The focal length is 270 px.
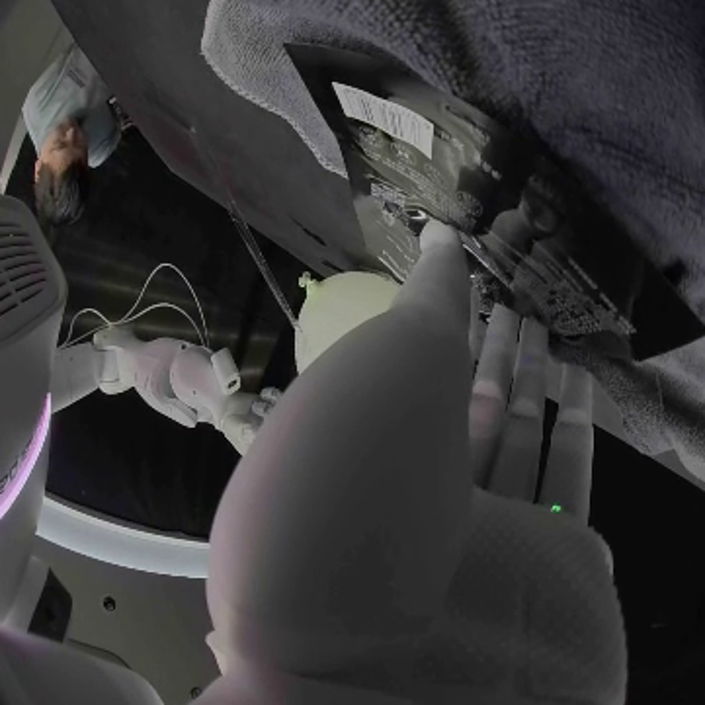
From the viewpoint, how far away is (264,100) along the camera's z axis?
8.6 centimetres

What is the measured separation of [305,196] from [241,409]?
0.279 metres

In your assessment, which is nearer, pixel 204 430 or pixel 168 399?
pixel 168 399

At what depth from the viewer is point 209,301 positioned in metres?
1.081

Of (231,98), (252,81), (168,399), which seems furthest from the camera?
(168,399)

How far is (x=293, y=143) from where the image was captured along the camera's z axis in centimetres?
12.7

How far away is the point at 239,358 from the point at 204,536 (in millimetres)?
1129

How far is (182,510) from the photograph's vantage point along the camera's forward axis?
1407mm

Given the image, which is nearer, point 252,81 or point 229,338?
point 252,81

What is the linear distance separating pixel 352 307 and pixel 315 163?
128mm

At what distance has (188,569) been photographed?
1287 millimetres

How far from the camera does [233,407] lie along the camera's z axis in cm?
38.3

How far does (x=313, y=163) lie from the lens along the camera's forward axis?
13.8 cm

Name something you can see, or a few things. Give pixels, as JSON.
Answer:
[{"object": "packet", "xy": [498, 215]}]

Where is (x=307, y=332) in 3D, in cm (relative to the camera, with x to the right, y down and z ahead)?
(-4.4, -1.5, 26.1)

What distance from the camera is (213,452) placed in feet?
4.537

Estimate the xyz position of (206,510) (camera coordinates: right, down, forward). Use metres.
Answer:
(-0.956, 0.806, 1.479)

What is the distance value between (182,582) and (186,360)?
1.562 metres
